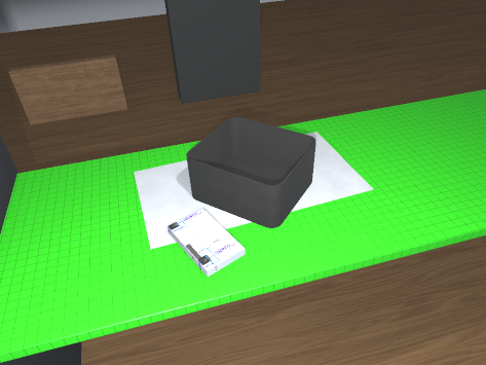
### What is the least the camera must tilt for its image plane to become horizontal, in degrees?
Approx. 52 degrees

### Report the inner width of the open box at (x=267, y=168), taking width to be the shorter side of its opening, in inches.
Approx. 9.2 inches

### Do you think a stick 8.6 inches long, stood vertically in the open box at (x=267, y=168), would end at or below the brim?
No

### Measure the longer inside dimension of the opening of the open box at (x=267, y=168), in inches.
Approx. 10.3 inches

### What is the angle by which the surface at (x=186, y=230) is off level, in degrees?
Approx. 0 degrees

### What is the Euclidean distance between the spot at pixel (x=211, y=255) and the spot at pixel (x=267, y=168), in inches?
Approx. 14.7 inches

